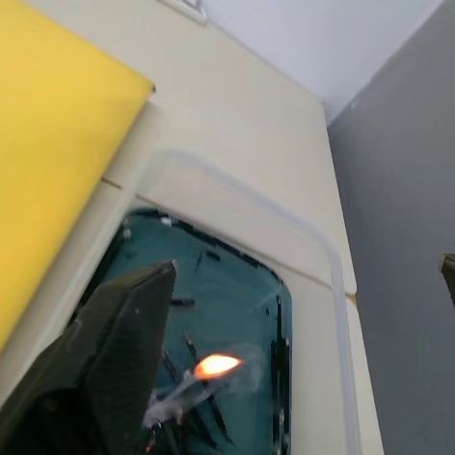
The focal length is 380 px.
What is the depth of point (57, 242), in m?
0.213
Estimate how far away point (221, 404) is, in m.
0.236
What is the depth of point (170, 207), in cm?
30.1
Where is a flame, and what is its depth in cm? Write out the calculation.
Location: (214, 365)
Edges: (211, 354), (221, 375)
Size in pixels = √((221 - 211)² + (375 - 354)²) = 23 px
Actual size ≈ 1.5 cm
Distance from the camera = focal length × actual size / size in pixels = 380 × 1.5 / 23 = 24.8 cm
